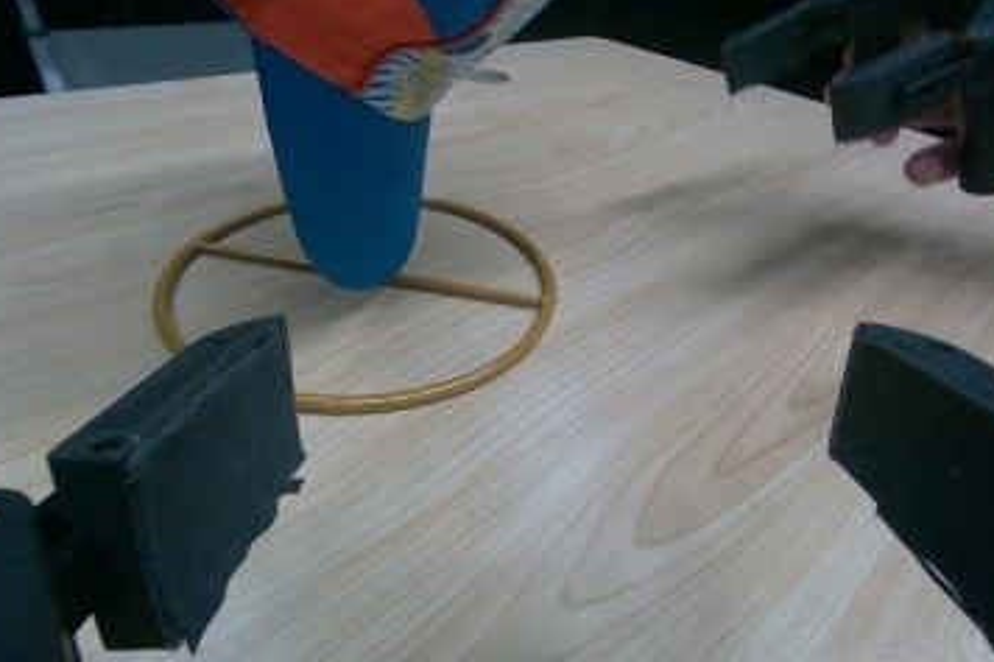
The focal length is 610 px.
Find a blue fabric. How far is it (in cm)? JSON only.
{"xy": [350, 152], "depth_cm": 19.5}
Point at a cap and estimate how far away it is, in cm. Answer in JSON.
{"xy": [328, 96], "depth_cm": 18.2}
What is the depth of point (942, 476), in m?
0.072
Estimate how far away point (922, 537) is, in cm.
7.5
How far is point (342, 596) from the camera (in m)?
0.146
